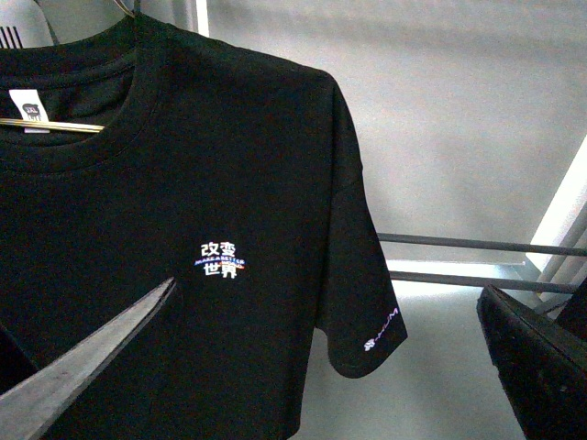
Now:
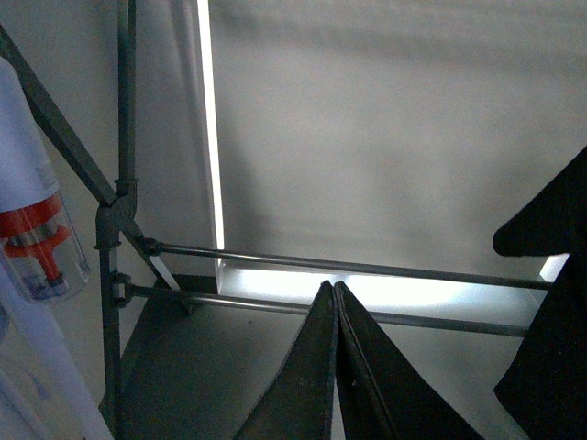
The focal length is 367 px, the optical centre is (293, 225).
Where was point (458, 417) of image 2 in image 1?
on the gripper
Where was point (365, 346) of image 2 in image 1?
on the gripper
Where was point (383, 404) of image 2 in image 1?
on the gripper
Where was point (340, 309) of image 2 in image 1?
on the gripper
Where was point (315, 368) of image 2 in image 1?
on the gripper
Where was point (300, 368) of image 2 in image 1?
on the gripper
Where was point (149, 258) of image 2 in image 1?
hidden
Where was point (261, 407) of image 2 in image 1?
on the gripper
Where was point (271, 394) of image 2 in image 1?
on the gripper
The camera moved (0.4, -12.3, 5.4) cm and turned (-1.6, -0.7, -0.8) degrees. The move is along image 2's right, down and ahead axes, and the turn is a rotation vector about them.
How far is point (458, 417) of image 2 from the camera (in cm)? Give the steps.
Same point in image 1: it moves with the camera, so can't triangulate
Estimated depth: about 5.9 cm
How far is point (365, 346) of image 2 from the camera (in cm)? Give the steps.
Same point in image 1: it moves with the camera, so can't triangulate
Estimated depth: about 7.3 cm
